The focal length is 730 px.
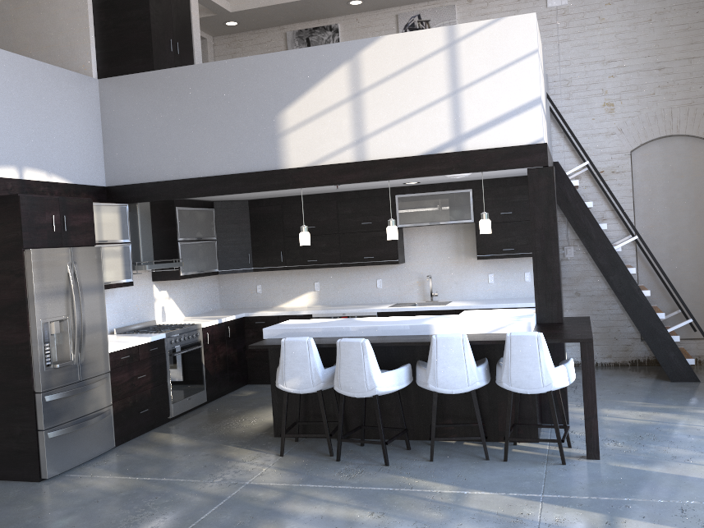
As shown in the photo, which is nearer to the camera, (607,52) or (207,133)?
(207,133)

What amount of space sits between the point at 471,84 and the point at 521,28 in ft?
2.00

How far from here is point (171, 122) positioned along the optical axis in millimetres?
7192

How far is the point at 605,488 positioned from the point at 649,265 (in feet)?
15.0

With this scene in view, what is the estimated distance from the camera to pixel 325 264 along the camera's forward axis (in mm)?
8900

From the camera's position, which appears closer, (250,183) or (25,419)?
(25,419)

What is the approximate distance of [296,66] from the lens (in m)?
6.78

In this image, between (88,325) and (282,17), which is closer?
(88,325)

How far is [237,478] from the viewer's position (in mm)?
5311

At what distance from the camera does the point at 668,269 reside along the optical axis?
8.51 meters

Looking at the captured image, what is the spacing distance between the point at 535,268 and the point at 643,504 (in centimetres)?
234

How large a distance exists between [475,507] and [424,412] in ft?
5.09

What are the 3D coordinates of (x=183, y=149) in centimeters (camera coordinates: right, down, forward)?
(-166, -114, 717)

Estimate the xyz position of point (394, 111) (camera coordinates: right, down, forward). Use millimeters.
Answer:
(383, -1371, 6527)

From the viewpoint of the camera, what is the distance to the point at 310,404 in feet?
20.6

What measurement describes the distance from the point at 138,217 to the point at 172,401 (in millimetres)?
1912

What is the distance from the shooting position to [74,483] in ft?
17.8

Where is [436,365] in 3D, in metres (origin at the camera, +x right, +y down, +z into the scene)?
(0.62, 0.74, 5.37)

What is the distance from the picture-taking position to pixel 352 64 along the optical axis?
21.7 ft

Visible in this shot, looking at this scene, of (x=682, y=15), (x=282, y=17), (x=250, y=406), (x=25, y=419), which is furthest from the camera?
(x=282, y=17)

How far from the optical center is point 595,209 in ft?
28.4

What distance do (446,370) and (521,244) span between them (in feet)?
10.7

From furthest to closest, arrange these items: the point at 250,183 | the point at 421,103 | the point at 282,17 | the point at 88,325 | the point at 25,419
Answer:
the point at 282,17, the point at 250,183, the point at 421,103, the point at 88,325, the point at 25,419
